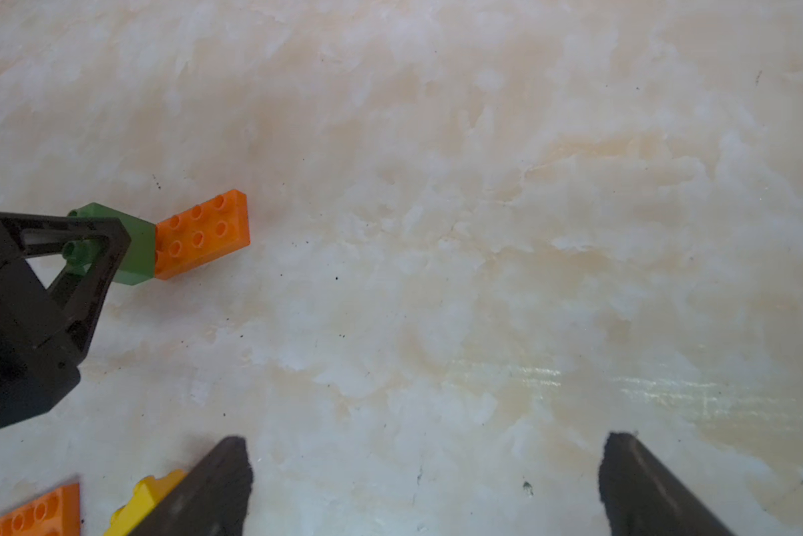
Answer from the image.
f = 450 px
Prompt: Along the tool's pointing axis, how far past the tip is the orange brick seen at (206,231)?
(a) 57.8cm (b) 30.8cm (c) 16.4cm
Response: c

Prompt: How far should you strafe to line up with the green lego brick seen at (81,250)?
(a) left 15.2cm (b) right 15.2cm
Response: a

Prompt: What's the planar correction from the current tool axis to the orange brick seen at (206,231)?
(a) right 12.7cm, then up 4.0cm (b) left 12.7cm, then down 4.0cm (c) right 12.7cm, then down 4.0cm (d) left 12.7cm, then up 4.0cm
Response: b

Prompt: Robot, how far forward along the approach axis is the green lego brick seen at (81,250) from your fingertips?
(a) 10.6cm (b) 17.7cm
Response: a

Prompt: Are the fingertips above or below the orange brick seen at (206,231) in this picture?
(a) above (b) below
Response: b

